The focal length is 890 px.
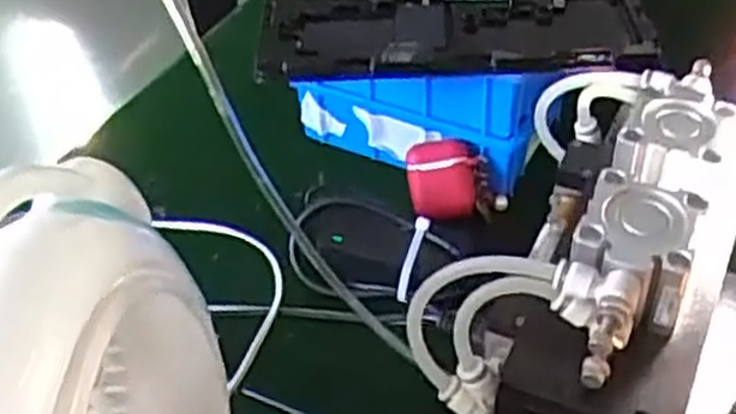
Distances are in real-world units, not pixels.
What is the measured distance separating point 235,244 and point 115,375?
0.284 m

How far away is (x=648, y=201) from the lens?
0.348 metres

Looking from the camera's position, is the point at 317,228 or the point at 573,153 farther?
the point at 317,228

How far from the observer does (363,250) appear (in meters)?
0.623

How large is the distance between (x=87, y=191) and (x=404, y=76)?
306 millimetres

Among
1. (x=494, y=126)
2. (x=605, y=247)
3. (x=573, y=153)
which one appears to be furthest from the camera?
(x=494, y=126)

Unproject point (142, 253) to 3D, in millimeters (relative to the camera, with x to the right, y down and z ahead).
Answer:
(-92, 19, 374)

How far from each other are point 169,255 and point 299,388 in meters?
0.232

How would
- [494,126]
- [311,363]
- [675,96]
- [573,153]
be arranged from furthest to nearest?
1. [494,126]
2. [311,363]
3. [573,153]
4. [675,96]

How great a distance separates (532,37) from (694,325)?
0.432 m

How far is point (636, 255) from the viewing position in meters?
0.328

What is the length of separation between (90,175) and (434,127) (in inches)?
14.34

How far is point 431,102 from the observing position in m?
0.674

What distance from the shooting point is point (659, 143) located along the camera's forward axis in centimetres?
37.1

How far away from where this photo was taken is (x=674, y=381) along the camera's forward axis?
32.7 centimetres

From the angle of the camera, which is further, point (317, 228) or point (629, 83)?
point (317, 228)

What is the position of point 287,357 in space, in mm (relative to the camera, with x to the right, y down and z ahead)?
(-53, 101, 611)

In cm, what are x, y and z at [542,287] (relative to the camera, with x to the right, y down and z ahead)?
(6.6, 3.0, 33.4)

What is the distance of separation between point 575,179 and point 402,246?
0.198 meters

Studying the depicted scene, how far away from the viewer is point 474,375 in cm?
36.2

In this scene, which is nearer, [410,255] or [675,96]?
[675,96]

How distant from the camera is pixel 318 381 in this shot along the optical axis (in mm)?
606

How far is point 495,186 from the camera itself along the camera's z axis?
687 millimetres
